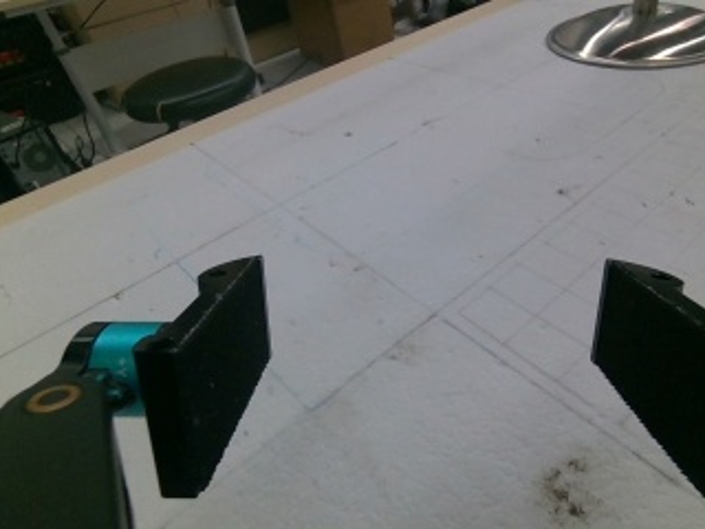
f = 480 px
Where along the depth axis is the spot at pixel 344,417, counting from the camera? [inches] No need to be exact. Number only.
7

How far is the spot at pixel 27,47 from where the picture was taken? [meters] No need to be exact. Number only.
2.07

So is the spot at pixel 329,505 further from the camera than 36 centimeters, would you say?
No

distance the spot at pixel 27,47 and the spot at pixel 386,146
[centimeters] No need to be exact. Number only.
239

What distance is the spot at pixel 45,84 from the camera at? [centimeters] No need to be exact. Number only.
216

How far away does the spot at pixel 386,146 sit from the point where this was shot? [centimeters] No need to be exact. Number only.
31

